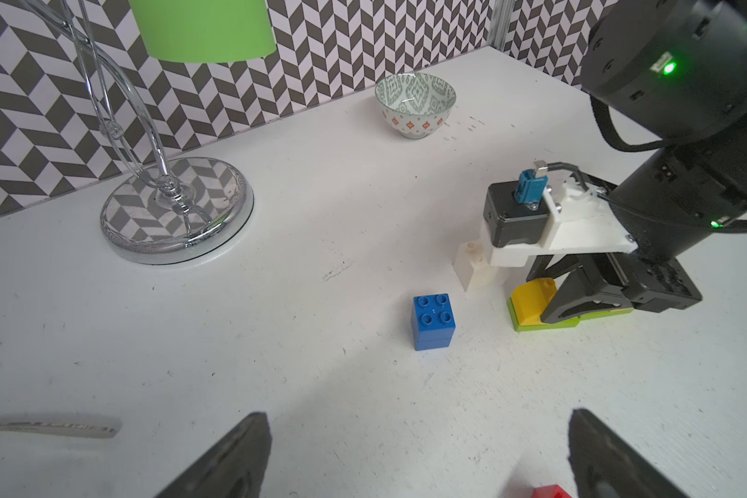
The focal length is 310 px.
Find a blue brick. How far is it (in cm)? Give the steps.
Pixel: (433, 324)
Opposite edges: (411, 324), (453, 318)
Apparent size = sqrt((453 - 411)^2 + (324 - 318)^2) = 42 px
Actual size: about 3.5 cm
Depth = focal length * actual size / apparent size = 310 * 3.5 / 42 = 25.8 cm
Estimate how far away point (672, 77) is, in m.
0.14
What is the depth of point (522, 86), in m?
0.59
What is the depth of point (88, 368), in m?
0.25
